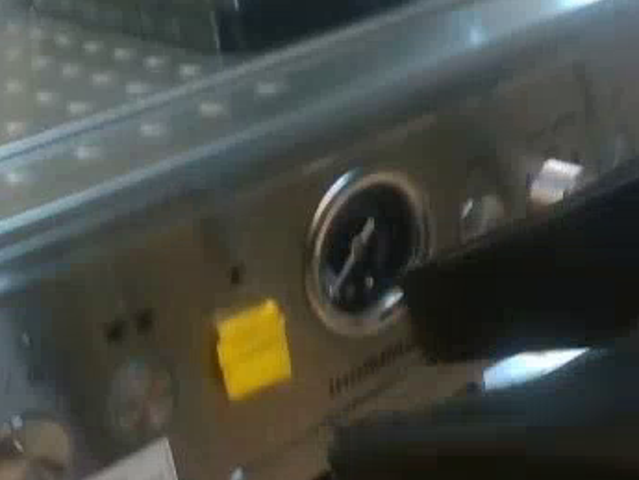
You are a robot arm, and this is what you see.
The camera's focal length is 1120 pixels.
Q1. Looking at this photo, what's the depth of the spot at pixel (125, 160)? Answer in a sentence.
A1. From where the picture was taken, the spot at pixel (125, 160) is about 26.1cm away.

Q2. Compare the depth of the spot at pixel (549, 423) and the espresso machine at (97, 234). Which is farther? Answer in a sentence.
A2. Of the pair the spot at pixel (549, 423) and the espresso machine at (97, 234), the one farther out is the espresso machine at (97, 234).

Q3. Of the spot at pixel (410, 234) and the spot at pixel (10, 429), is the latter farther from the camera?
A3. No

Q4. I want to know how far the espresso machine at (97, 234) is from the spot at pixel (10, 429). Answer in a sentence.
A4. The estimated distance from the spot at pixel (10, 429) to the espresso machine at (97, 234) is 4.6cm.

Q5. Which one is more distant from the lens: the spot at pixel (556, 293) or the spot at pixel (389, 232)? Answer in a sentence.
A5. Comparing how far the spot at pixel (556, 293) and the spot at pixel (389, 232) are from the camera, the farther is the spot at pixel (389, 232).

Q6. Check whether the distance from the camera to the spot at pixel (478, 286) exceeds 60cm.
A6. No

